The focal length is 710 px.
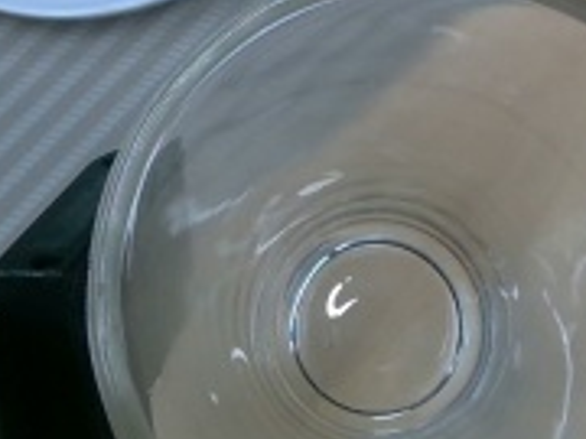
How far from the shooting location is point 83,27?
0.284 metres

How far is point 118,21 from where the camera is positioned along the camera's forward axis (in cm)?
28.2

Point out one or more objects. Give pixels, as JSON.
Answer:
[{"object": "clear glass", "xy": [437, 265]}]

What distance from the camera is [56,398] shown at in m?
0.078

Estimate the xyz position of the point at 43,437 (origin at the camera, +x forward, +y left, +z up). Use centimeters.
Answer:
(8.0, 2.7, -2.3)

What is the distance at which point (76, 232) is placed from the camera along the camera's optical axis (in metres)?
0.082

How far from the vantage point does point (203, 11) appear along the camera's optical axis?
277mm

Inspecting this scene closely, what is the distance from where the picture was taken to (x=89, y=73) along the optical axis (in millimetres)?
279

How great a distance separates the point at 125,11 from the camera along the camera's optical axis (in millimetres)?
266

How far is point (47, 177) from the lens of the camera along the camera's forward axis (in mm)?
273
